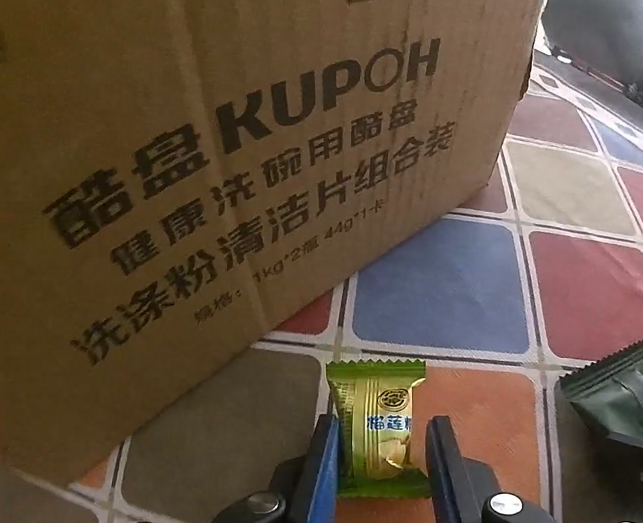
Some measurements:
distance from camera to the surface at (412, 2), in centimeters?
8.5
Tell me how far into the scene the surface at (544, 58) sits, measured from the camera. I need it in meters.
0.309
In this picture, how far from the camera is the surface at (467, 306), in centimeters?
15.4
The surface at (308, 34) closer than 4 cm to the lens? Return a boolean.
false
